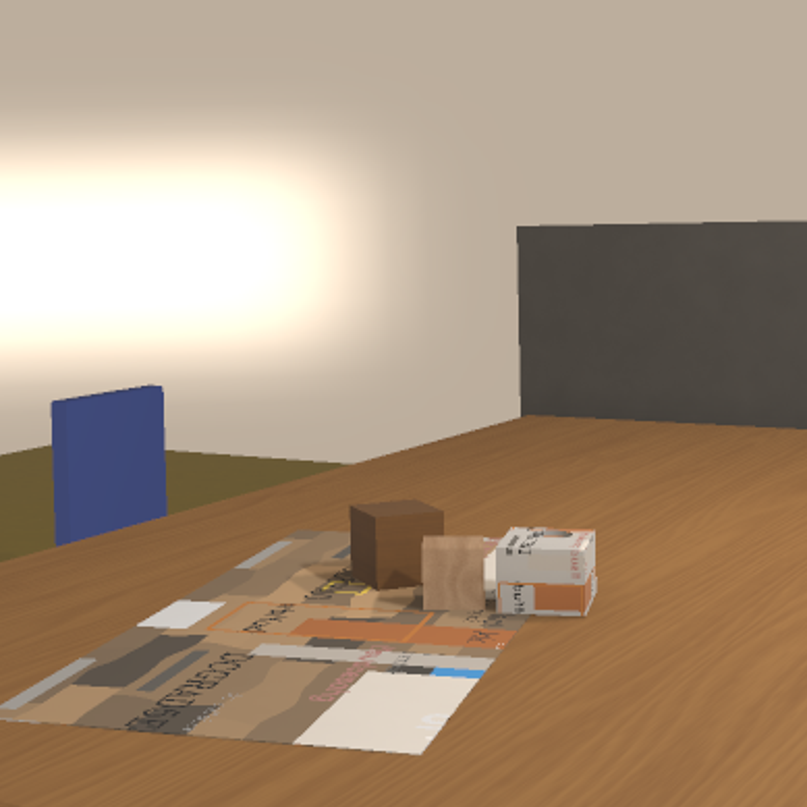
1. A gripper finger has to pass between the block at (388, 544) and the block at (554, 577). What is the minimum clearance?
Around 2.2in.
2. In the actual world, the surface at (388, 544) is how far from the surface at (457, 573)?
Around 3.2in.
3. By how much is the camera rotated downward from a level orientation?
Around 7 deg.
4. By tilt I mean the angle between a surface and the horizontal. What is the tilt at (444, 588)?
Around 90 deg.
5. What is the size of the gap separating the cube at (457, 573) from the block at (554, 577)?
Around 0.4in.
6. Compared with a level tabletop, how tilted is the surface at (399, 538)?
Around 90 deg.
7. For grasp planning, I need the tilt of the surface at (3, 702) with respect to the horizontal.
Around 2 deg.
